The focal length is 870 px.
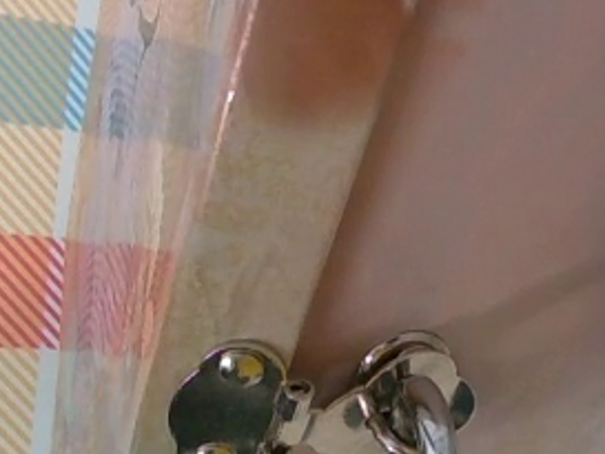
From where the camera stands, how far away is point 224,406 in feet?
0.35

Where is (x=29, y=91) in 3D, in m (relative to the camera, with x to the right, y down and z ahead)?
(-0.215, -0.109, 0.731)

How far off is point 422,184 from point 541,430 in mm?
55

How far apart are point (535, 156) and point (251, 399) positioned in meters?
0.04

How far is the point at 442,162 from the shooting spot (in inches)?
3.61

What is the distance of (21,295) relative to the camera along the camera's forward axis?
71.4 cm

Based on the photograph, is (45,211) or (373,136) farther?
(45,211)

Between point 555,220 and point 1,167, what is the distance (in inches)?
26.50

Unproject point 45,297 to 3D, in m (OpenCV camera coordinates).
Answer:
(-0.198, 0.055, 0.718)

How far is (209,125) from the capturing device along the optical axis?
89 millimetres

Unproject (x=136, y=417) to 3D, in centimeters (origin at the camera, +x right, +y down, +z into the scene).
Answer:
(-1.9, 2.2, 10.8)

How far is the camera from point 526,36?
8.4 cm

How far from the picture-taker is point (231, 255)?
0.307ft

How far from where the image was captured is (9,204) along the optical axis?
0.72 metres

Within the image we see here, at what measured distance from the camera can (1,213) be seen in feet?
2.35

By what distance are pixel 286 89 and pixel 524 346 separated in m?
0.05

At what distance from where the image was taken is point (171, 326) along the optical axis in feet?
0.32

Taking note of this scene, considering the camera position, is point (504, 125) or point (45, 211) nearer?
point (504, 125)

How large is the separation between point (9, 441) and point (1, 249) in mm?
146

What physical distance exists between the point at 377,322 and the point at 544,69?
0.120ft
